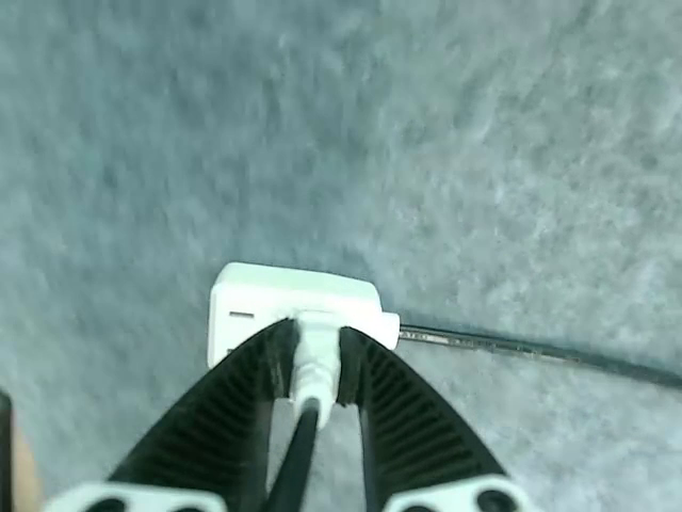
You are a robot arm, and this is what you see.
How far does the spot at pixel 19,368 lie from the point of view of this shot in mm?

194

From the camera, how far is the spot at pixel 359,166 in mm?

154

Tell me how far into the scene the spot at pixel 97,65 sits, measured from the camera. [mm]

142

